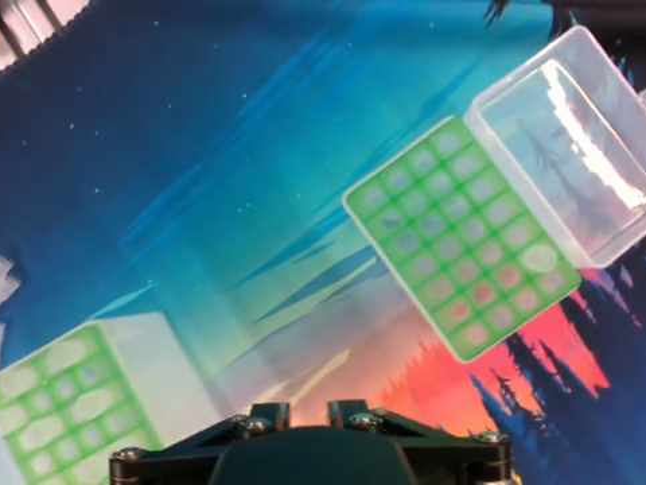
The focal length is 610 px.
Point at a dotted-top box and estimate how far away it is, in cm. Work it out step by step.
Location: (452, 229)
Edges: (398, 155), (523, 324)
Span in the image = √((523 - 398)² + (324 - 155)²) = 210 px
Physical span ≈ 12.3 cm
Distance from the camera = focal length × physical span / span in the image = 610 × 12.3 / 210 = 35.7 cm
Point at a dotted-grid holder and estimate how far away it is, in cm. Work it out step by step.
Location: (61, 402)
Edges: (11, 451), (130, 385)
Span in the image = √((130 - 11)² + (451 - 385)²) = 136 px
Physical span ≈ 8.4 cm
Distance from the camera = focal length × physical span / span in the image = 610 × 8.4 / 136 = 37.7 cm
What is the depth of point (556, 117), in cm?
48.5
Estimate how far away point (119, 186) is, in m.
0.511
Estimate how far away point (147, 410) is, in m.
0.378
